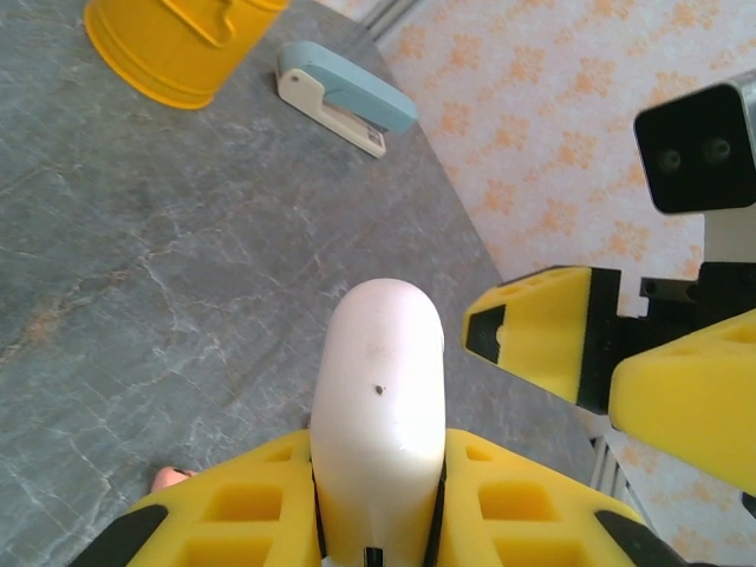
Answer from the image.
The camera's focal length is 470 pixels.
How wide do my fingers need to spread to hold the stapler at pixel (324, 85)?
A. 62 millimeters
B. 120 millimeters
A. 62 millimeters
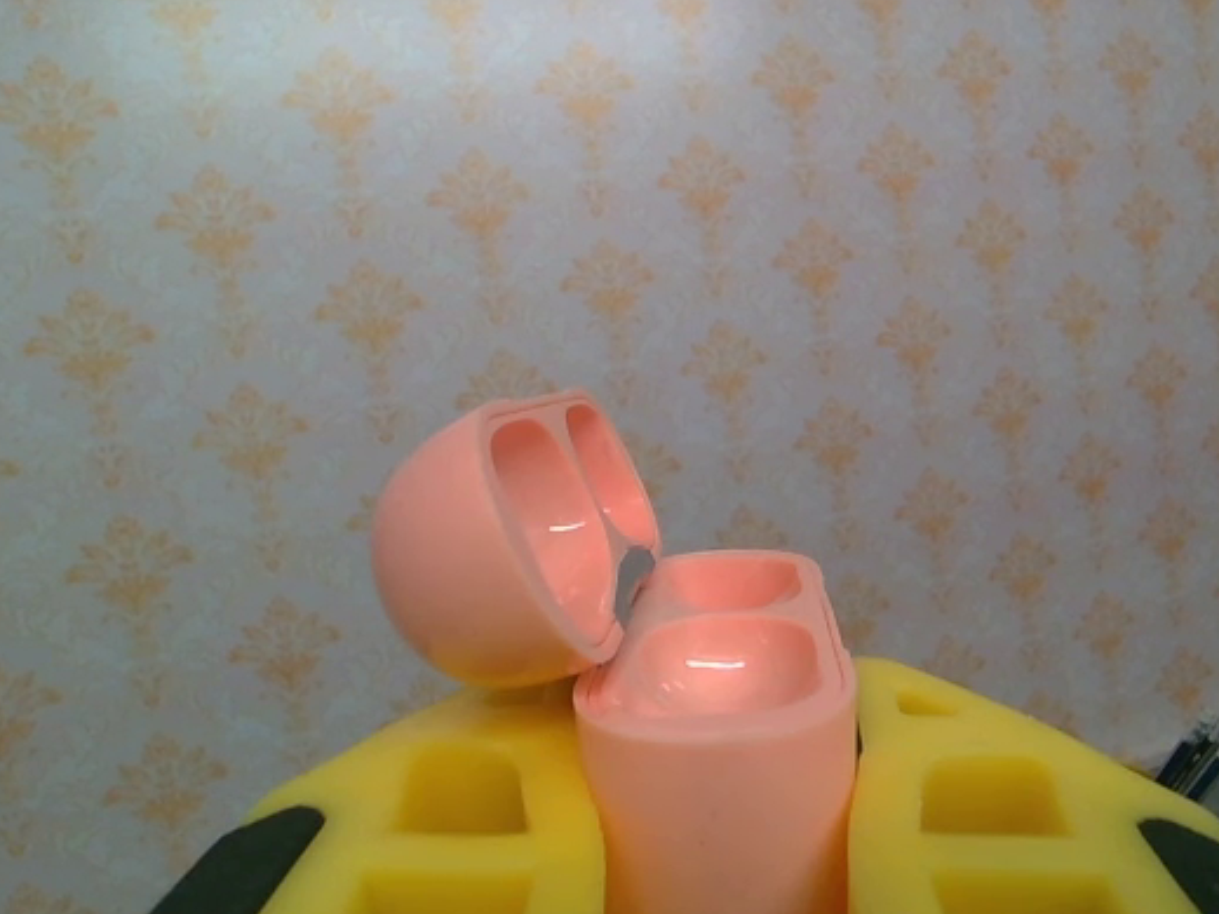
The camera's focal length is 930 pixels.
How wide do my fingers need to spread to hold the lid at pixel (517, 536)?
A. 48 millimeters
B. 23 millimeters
B. 23 millimeters
